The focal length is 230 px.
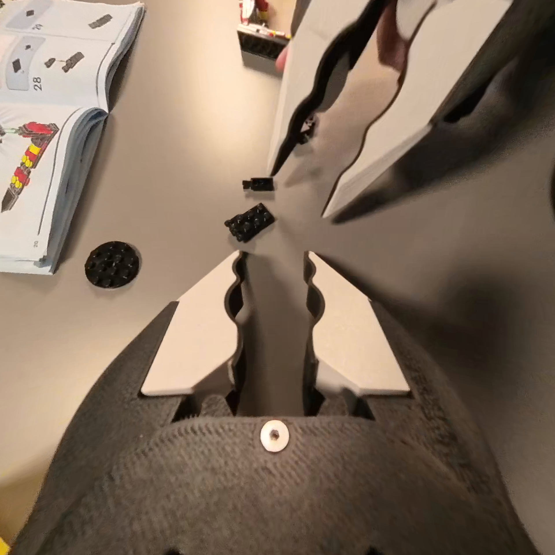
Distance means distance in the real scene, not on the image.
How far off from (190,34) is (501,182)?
0.292 meters

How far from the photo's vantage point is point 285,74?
0.400ft

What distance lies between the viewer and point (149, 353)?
72 millimetres

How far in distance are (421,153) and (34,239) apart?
0.897 feet

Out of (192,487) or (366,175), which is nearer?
(192,487)

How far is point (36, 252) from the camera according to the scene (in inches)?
5.58

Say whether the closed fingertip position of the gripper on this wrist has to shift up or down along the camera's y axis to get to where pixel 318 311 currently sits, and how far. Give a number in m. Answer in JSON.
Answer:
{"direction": "down", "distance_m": 0.030}

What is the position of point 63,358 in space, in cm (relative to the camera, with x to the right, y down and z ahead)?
(-12.6, 4.7, 13.7)

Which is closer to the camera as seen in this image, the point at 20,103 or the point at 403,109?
the point at 403,109

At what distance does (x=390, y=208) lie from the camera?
166 mm

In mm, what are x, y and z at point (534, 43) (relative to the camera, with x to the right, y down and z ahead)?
(236, -215, 213)

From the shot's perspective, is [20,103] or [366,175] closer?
[366,175]

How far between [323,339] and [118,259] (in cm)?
14.0

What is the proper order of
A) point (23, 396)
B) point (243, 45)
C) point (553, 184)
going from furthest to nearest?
point (243, 45) → point (553, 184) → point (23, 396)

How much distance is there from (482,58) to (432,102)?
0.062ft

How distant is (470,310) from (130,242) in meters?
0.225

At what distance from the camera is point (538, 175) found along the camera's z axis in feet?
0.571

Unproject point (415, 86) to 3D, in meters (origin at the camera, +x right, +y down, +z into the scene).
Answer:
(0.060, -0.083, 0.102)

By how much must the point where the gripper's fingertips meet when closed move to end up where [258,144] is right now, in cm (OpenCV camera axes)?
(-1.5, -8.8, 2.9)

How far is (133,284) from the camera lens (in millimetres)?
149

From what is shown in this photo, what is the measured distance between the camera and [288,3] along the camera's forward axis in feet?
0.747

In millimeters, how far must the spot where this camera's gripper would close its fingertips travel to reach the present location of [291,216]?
32

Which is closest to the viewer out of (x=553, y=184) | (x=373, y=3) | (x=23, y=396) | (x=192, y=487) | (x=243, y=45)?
(x=192, y=487)

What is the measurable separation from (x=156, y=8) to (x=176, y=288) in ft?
0.921

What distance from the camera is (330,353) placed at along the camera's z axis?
7.3 cm

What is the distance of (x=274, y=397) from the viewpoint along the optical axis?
0.432 feet

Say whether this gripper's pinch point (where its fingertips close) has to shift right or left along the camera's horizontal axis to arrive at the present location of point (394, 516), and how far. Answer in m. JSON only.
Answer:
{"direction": "right", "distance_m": 0.020}
